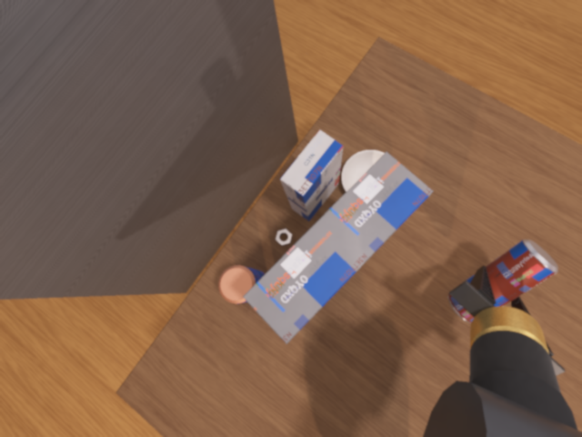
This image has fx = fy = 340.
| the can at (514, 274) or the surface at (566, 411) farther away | The can at (514, 274). |
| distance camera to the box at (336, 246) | 13 inches. |
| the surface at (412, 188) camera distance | 13 inches. |
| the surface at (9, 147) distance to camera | 19 inches. |
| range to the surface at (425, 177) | 24 inches. |
